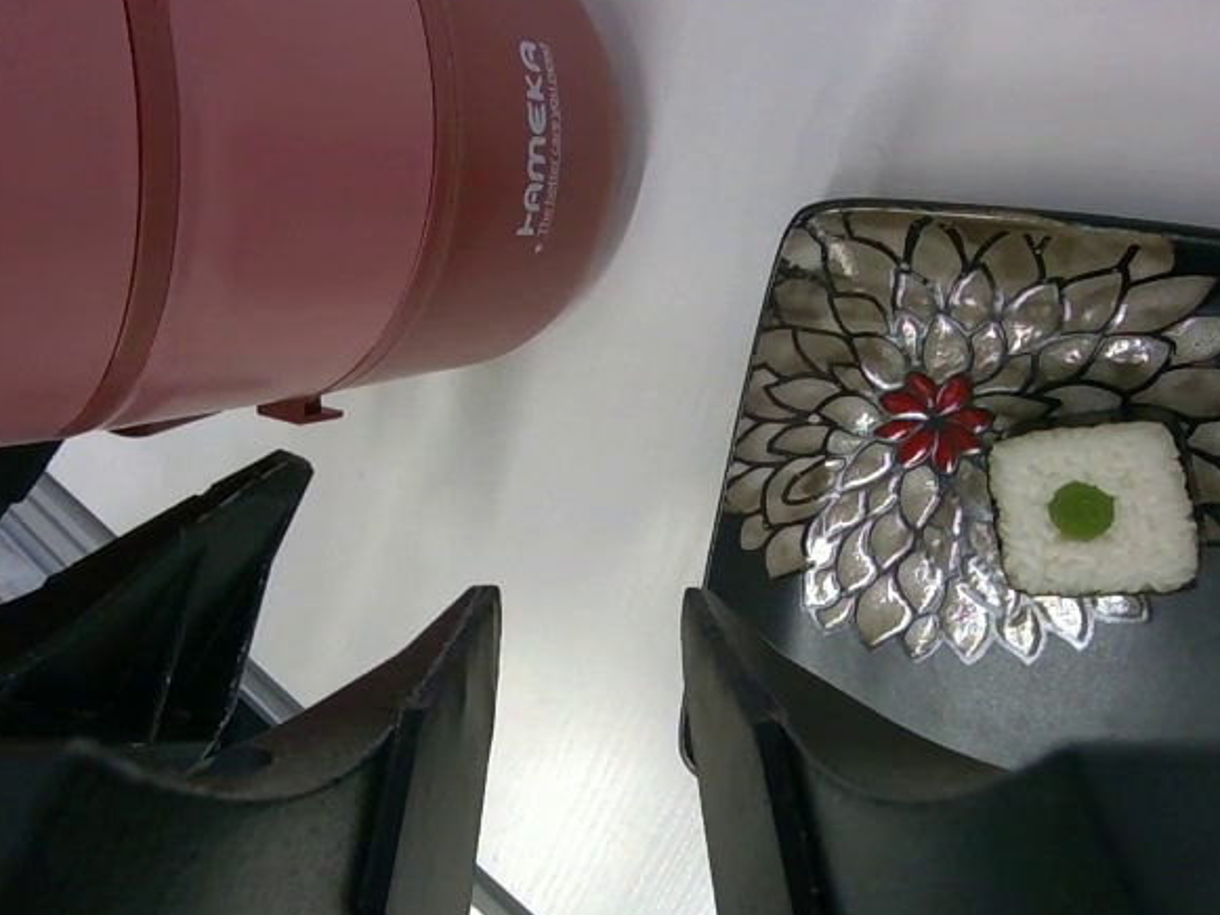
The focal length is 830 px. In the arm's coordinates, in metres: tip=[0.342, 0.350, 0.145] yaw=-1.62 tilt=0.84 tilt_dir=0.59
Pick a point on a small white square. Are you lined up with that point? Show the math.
Small white square: at (1128, 462)
Going straight down, the gripper lands at: (813, 486)
Error right in the picture ≈ 0.079 m
Error up in the picture ≈ 0.019 m
Picture right, in the arm's axes = (cos(yaw), sin(yaw)) = (cos(-1.62), sin(-1.62)) = (-0.049, -0.999)
Picture up, in the arm's axes = (-sin(yaw), cos(yaw)) = (0.999, -0.049)
Move = error right × picture right + error up × picture up = 0.079 × (-0.049, -0.999) + 0.019 × (0.999, -0.049) = (0.015, -0.080) m
New position = tip + move = (0.342, 0.350) + (0.015, -0.080) = (0.357, 0.270) m
Length of the move = √(0.015² + (-0.080)²) = 0.081 m
Lined up (within 0.02 m)? 0.081 ≥ 0.02, so no
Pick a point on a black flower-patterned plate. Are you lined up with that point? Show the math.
Black flower-patterned plate: at (922, 330)
Going straight down, the gripper lands at: (813, 486)
Error right in the picture ≈ 0.028 m
Error up in the picture ≈ 0.046 m
Picture right, in the arm's axes = (cos(yaw), sin(yaw)) = (cos(-1.62), sin(-1.62)) = (-0.049, -0.999)
Picture up, in the arm's axes = (-sin(yaw), cos(yaw)) = (0.999, -0.049)
Move = error right × picture right + error up × picture up = 0.028 × (-0.049, -0.999) + 0.046 × (0.999, -0.049) = (0.045, -0.030) m
New position = tip + move = (0.342, 0.350) + (0.045, -0.030) = (0.387, 0.320) m
Length of the move = √(0.045² + (-0.030)²) = 0.054 m
Lined up (within 0.02 m)? 0.054 ≥ 0.02, so no
